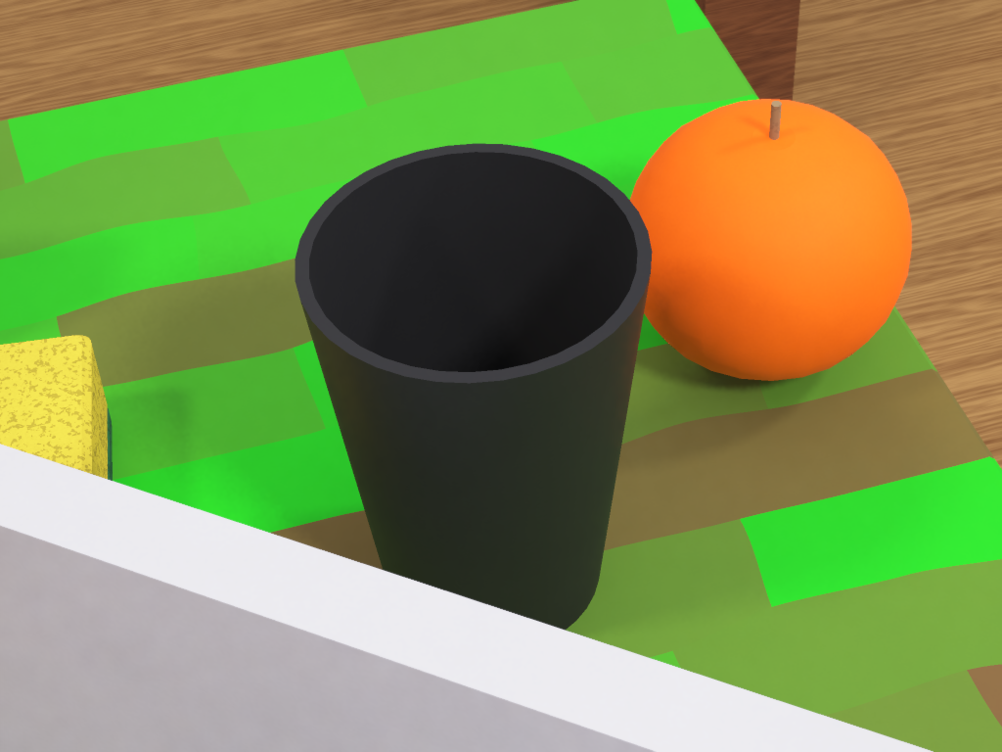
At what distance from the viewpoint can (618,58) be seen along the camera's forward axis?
63.2 centimetres

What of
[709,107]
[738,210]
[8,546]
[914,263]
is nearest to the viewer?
[8,546]

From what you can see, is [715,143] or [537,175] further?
[715,143]

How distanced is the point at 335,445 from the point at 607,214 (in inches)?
4.81

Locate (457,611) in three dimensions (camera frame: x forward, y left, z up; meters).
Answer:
(0.264, 0.006, -0.031)

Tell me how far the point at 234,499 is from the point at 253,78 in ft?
0.58

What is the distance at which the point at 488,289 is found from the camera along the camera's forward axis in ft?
1.52

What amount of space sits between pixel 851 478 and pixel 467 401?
5.78 inches

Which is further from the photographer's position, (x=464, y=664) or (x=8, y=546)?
(x=8, y=546)

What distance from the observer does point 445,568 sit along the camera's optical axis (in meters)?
0.44

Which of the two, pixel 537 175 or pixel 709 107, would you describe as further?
pixel 709 107

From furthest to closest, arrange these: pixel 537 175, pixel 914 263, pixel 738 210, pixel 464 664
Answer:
pixel 914 263 → pixel 738 210 → pixel 537 175 → pixel 464 664

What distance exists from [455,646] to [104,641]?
59 mm

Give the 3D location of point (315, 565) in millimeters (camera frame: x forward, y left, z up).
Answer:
(271, 25, -26)

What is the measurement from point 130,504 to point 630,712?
0.08 m

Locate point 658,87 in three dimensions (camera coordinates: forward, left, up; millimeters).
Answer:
(621, -49, 90)

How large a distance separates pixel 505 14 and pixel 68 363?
142.7 cm

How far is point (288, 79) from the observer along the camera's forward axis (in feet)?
2.07

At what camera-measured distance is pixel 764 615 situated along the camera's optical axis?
47.5 cm

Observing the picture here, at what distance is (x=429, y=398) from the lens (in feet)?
1.29

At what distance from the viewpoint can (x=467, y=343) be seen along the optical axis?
473 mm

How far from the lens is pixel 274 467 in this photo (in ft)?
1.69

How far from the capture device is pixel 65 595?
0.931 feet
